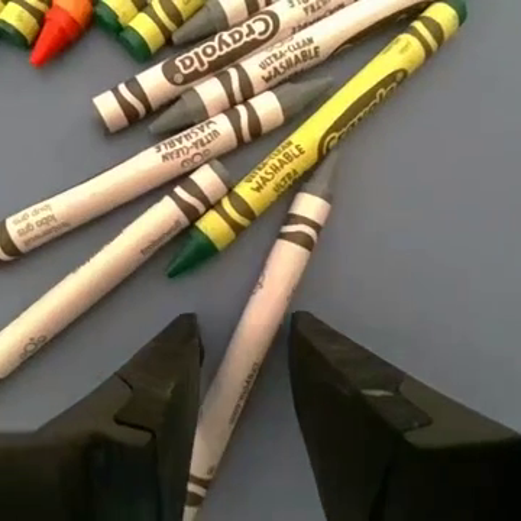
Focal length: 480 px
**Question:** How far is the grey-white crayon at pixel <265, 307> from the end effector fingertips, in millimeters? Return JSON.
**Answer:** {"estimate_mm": 10}

